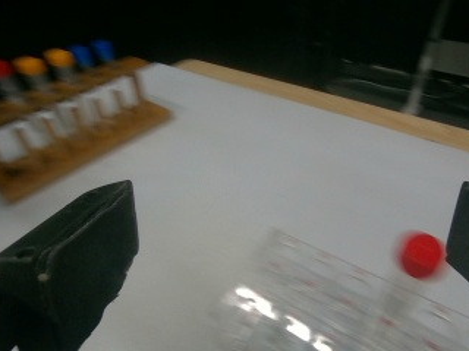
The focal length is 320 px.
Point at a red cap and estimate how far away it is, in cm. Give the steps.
Position in the image: (422, 253)
Edges: (411, 275), (430, 236)
Size in pixels = √((430 − 411)² + (275 − 236)²) = 43 px
Actual size ≈ 2.1 cm
Distance from the camera = focal length × actual size / size in pixels = 320 × 2.1 / 43 = 15.6 cm
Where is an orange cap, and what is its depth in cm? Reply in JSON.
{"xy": [30, 65], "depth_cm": 35.4}
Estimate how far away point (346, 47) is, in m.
2.026
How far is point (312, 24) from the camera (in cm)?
159.0
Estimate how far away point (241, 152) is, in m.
0.424
